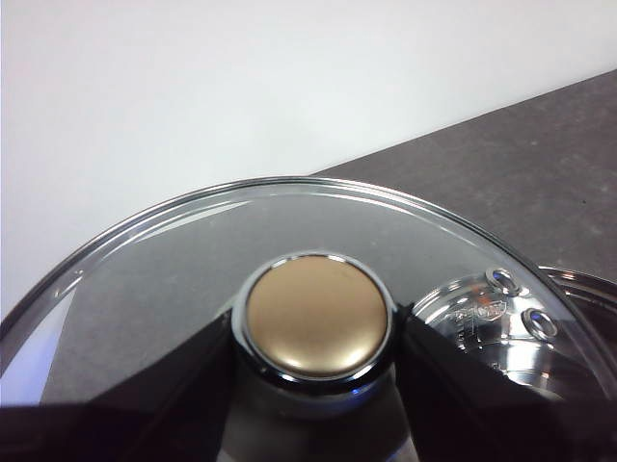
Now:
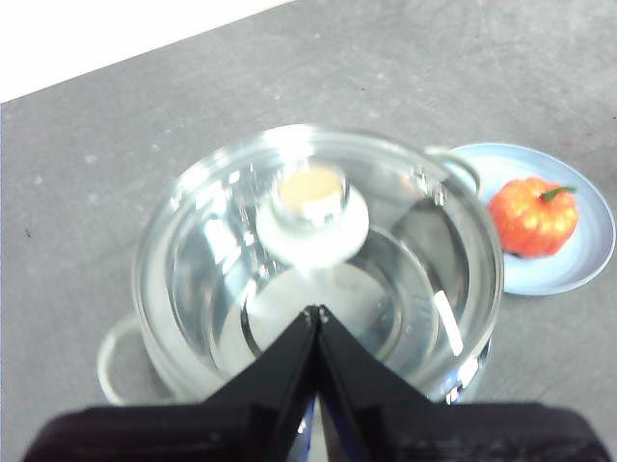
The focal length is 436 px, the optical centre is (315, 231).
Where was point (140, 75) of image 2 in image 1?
[365, 175]
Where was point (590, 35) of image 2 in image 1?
out of view
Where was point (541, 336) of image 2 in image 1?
out of view
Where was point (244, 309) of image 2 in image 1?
hidden
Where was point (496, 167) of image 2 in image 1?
out of view
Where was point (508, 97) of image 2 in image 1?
out of view
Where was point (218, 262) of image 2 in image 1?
hidden
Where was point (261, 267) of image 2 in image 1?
hidden
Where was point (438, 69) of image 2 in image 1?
out of view
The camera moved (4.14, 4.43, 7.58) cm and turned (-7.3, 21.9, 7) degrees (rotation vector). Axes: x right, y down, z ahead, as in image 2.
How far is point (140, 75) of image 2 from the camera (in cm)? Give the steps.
In image 1: (365, 175)
Lens distortion: small
Corrected for the turn = (365, 175) rotated by (7.3, -21.9, -7) degrees = (183, 118)
Disparity in x = 183 - 140 = 43 px
Pixels from centre = 183 - 315 = -132 px
Depth = (focal length * move right - pixels from centre * move ahead) / disparity = (436 * 4.14 - (-132) * 7.58) / 43 = (1805.04 - (-1000.56)) / 43 = 2805.6 / 43 = 65.2 cm
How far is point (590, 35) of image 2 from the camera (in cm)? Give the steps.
In image 1: out of view, so can't triangulate
Estimated depth: about 66.8 cm
